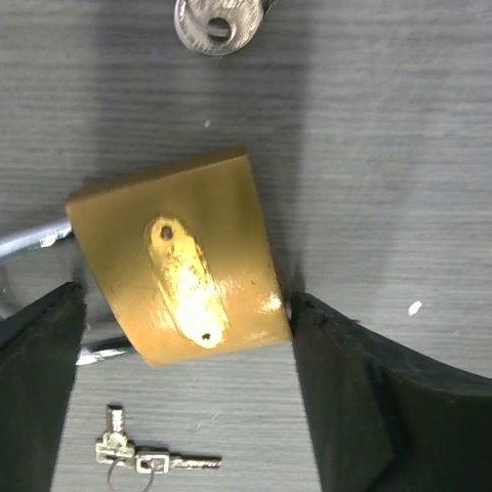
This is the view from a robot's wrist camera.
Which of the key at (157, 461) or the padlock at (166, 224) could the wrist camera touch with a longer straight move? -> the key
Zoomed in at the top of this image and scrolling down, which of the padlock or the key at (157, 461) comes into view first? -> the padlock
If a spotlight crossed the photo starting at the right edge, would it light the key at (157, 461) after or before lighting the centre? -> after
If the image were mirrored left to right before planning, on which side, right or left, would the padlock appear? -> right
